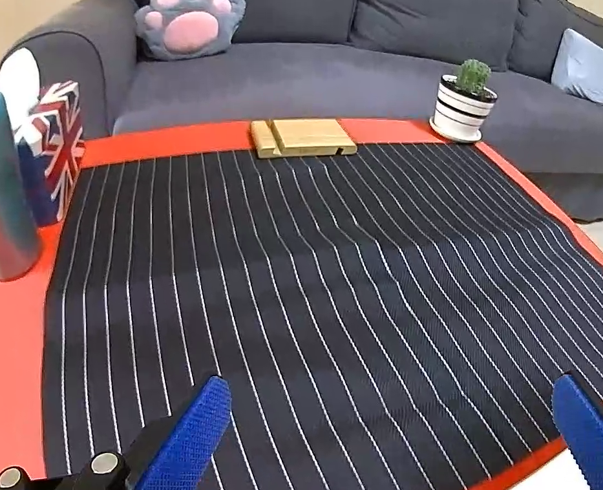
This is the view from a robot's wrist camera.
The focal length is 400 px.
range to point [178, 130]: 0.519 m
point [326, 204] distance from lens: 0.420 m
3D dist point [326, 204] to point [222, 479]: 0.291 m
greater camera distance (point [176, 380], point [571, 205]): point [571, 205]
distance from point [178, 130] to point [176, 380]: 0.371 m
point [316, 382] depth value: 0.263 m
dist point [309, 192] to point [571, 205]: 1.205 m
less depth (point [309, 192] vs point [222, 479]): point [222, 479]
